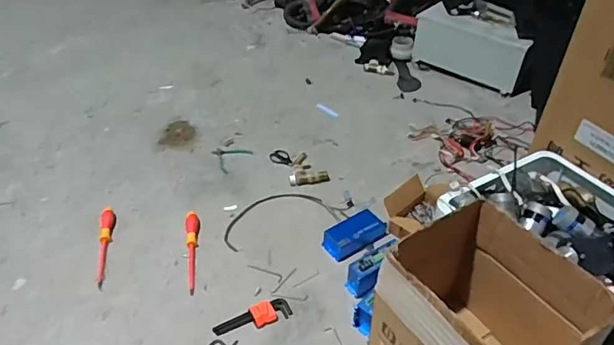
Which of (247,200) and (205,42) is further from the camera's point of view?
(205,42)

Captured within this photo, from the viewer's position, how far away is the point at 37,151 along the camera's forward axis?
4.996 feet

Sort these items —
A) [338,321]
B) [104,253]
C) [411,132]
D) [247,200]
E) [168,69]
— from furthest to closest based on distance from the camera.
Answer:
[168,69], [411,132], [247,200], [104,253], [338,321]

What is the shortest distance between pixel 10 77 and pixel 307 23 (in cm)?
116.9

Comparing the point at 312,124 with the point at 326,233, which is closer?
the point at 326,233

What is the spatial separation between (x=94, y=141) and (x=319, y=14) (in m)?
1.027

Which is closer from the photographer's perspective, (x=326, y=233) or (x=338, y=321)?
(x=338, y=321)

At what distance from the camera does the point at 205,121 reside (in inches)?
64.44

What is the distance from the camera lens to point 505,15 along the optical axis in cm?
162.2

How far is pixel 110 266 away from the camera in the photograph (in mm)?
1179

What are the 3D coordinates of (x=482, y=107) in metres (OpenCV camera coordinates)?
(0.602, -0.223, 1.677)

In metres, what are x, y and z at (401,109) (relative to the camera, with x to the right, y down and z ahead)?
(0.315, -0.209, 1.635)

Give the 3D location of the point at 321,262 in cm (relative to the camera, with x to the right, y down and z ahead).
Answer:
(3.5, 21.8, 118.5)

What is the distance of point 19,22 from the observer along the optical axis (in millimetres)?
2149

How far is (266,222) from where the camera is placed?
128.8 cm

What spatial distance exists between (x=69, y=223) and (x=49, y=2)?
139.5cm

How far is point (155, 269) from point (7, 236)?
1.415 ft

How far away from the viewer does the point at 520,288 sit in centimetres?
92.7

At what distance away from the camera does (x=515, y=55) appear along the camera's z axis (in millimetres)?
1549

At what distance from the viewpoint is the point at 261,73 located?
1.839 meters

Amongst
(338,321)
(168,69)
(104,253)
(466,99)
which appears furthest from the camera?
(168,69)

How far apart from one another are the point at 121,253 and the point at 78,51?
1.089 meters

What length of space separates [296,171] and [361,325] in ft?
1.697
